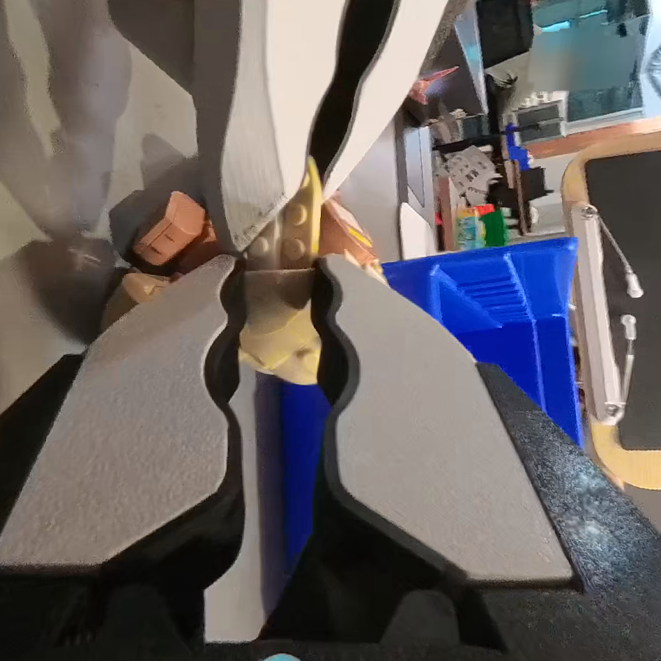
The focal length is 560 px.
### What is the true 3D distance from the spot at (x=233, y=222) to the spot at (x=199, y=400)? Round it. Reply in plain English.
Taking depth into account, the spot at (x=233, y=222) and the spot at (x=199, y=400) are 2 inches apart.

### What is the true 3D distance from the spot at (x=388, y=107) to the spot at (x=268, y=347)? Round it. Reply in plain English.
Taking depth into account, the spot at (x=388, y=107) and the spot at (x=268, y=347) are 3 inches apart.

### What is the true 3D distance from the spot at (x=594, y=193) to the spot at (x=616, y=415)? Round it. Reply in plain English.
Taking depth into account, the spot at (x=594, y=193) and the spot at (x=616, y=415) are 9 inches apart.

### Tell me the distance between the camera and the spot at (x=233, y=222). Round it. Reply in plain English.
The spot at (x=233, y=222) is at a depth of 5 inches.

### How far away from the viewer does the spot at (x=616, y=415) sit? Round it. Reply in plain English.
Along the camera's viewing axis, the spot at (x=616, y=415) is 22 inches out.

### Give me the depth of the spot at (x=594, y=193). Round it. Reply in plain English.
In this image, the depth of the spot at (x=594, y=193) is roughly 23 inches.

